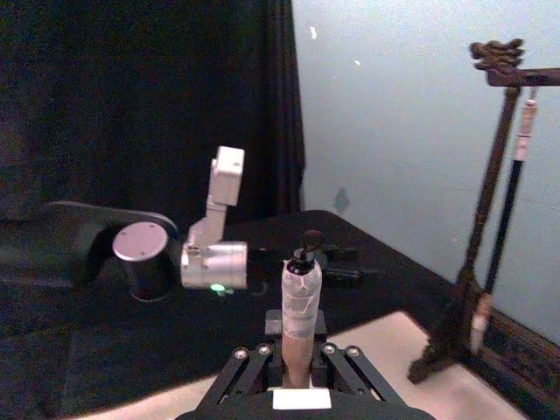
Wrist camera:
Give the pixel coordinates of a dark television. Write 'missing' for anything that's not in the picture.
missing
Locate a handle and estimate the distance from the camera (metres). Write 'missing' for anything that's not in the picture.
300,302, 0.120m
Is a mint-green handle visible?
no
